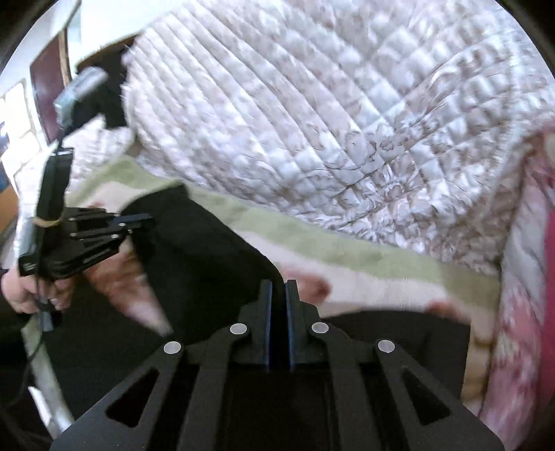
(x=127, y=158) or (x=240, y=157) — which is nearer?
(x=240, y=157)

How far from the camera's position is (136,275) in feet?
0.85

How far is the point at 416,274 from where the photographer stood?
8.90 inches

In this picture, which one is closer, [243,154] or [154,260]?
[154,260]

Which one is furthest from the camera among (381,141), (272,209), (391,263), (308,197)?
(272,209)

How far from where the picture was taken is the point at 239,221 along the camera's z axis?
0.33 metres

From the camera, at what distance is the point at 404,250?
0.872 ft

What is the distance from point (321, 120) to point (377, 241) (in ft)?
0.63

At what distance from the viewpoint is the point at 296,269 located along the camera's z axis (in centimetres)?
26.2

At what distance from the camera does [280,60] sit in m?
0.25

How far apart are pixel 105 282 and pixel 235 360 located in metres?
0.31

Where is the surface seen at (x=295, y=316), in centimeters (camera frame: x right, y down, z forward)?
(0.9, 3.8, 9.2)

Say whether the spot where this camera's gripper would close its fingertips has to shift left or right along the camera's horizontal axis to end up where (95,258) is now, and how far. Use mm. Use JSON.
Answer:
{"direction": "left", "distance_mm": 170}

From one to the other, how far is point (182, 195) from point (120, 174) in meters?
0.25

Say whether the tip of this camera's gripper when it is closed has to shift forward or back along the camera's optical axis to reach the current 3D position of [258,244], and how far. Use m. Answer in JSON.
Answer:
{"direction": "forward", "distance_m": 0.153}

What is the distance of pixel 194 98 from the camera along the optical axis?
34.0 cm

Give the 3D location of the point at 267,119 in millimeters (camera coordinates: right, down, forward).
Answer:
(-13, -179, 304)

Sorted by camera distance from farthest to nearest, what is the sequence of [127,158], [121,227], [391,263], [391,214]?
[127,158] > [391,214] > [391,263] > [121,227]

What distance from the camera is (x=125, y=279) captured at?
0.25 m

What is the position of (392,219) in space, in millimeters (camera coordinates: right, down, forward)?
(172, -21, 283)

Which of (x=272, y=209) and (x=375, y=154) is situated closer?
(x=375, y=154)

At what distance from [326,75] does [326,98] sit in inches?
1.38

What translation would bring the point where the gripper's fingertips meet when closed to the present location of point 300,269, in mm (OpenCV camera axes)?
(29, 9, 134)

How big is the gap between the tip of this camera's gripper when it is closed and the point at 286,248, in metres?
0.16

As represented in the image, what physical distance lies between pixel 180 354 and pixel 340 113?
28.7 cm

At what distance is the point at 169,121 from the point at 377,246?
0.48 meters

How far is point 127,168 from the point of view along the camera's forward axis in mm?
441
